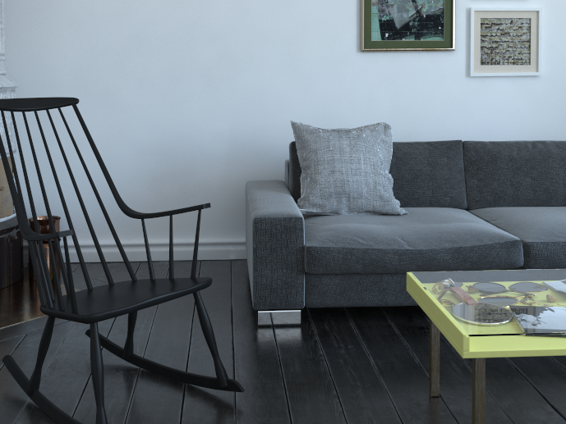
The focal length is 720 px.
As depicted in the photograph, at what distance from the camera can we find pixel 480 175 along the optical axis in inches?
155

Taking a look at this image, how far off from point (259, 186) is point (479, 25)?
1633mm

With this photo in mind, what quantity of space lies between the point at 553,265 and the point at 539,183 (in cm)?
82

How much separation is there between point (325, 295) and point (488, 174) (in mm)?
1297

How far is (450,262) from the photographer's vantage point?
3188 mm

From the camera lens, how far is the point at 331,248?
3.15 meters

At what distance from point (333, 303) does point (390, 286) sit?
0.26m

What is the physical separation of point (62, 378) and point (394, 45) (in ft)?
8.46

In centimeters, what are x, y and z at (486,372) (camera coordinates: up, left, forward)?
(-58, -74, 277)

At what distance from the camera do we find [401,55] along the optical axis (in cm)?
418

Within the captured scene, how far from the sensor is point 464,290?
437 inches

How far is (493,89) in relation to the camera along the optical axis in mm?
4265

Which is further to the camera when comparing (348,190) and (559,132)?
(559,132)

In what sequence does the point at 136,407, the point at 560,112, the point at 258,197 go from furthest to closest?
the point at 560,112
the point at 258,197
the point at 136,407

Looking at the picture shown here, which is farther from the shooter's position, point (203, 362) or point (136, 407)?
point (203, 362)

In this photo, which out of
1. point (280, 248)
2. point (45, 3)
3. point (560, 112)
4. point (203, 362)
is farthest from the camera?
point (560, 112)

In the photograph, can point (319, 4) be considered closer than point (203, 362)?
No

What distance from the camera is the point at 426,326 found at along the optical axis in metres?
3.23

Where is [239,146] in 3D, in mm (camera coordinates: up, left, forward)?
(382, 254, 4209)

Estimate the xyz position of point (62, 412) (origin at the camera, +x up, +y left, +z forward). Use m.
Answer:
(-0.62, 0.69, 2.37)

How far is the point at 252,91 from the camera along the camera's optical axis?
415 centimetres

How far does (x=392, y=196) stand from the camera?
11.8 ft

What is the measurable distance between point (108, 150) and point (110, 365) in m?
1.66
